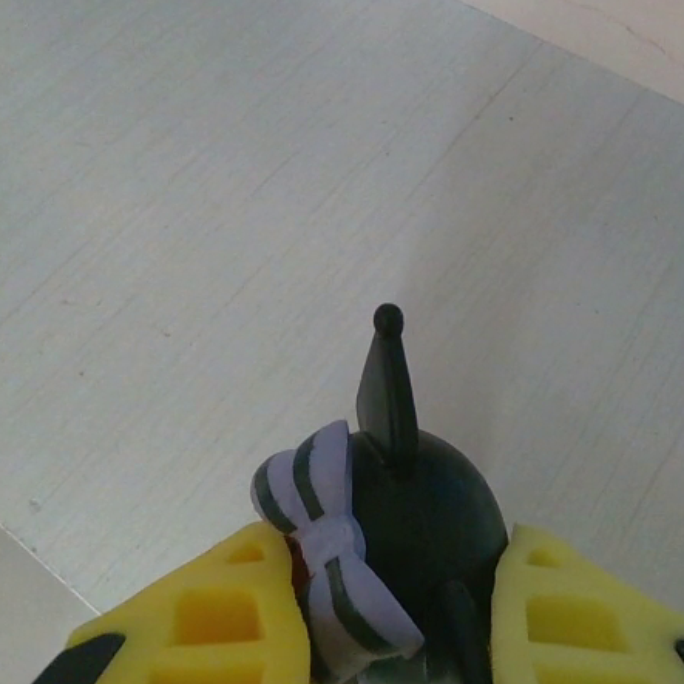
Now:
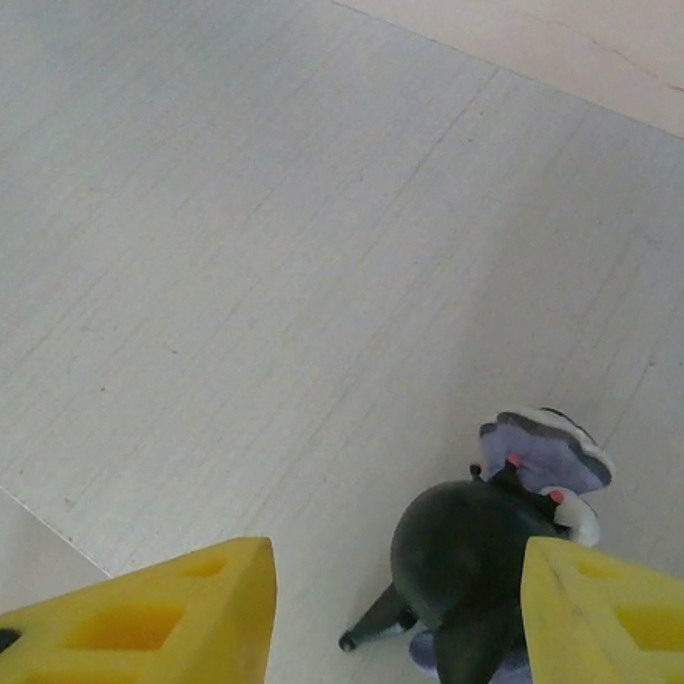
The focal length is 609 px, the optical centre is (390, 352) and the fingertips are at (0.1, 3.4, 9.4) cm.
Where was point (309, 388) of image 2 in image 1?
[323, 385]
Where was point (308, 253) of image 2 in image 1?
[325, 232]
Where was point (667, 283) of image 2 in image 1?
out of view
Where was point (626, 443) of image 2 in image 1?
[682, 467]
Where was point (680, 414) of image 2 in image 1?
out of view
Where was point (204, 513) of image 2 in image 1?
[196, 524]
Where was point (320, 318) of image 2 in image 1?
[337, 306]
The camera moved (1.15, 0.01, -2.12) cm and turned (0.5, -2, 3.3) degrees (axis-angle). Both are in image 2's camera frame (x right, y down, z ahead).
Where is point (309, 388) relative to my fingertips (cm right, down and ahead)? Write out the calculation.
In image 1: (323, 385)
Lens distortion: small
With the camera's turn undone = (323, 385) rotated by (-0.5, 2, -3.3) degrees = (347, 393)
Disparity in x = 347 - 309 = 38 px
Pixels from centre = 347 - 390 = -43 px
Depth = (focal length * move right - pixels from centre * move ahead) / disparity = (609 * 1.15 - (-43) * (-2.12)) / 38 = (700.35 - 91.16) / 38 = 609.19 / 38 = 16.0 cm
Right of the camera = (x - centre x) * depth / focal length = (309 - 390) * 16.0 / 609 = -2.1 cm
Down from the camera = (y - centre y) * depth / focal length = (388 - 352) * 16.0 / 609 = 0.9 cm
From the fingertips = (right, down, depth) - fingertips = (-2.1, 0.9, 16.0) - (0.1, 3.4, 9.4) = (-2.2, -2.5, 6.6) cm
Would the fingertips close on that exact spot? no
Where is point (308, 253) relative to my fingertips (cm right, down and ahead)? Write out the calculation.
In image 1: (325, 232)
Lens distortion: small
With the camera's turn undone = (325, 232) rotated by (-0.5, 2, -3.3) degrees = (340, 241)
Disparity in x = 340 - 308 = 32 px
Pixels from centre = 340 - 390 = -50 px
Depth = (focal length * move right - pixels from centre * move ahead) / disparity = (609 * 1.15 - (-50) * (-2.12)) / 32 = (700.35 - 106) / 32 = 594.35 / 32 = 18.6 cm
Right of the camera = (x - centre x) * depth / focal length = (308 - 390) * 18.6 / 609 = -2.5 cm
Down from the camera = (y - centre y) * depth / focal length = (253 - 352) * 18.6 / 609 = -3.0 cm
From the fingertips = (right, down, depth) - fingertips = (-2.5, -3.0, 18.6) - (0.1, 3.4, 9.4) = (-2.6, -6.4, 9.2) cm
Would the fingertips close on that exact spot? no
